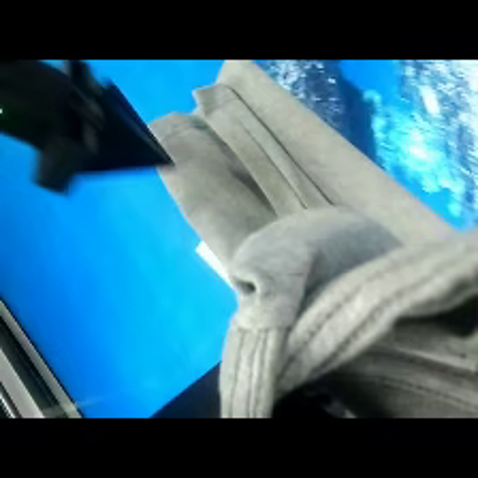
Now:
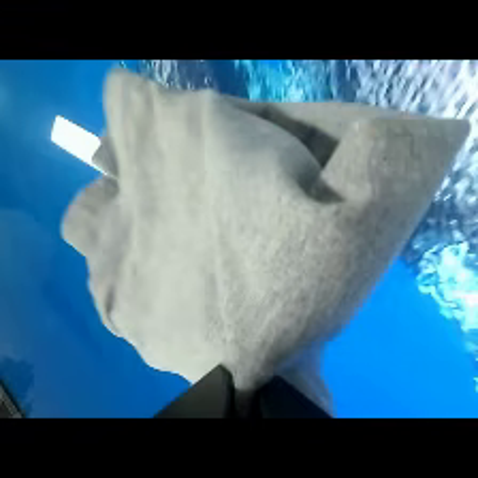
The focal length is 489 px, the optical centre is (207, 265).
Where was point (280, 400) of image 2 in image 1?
on the gripper
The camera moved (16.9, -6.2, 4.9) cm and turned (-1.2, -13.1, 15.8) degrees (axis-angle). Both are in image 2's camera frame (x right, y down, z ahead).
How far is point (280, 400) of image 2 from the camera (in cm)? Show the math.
In image 1: it moves with the camera, so can't triangulate
Depth by eye ~ 12.6 cm
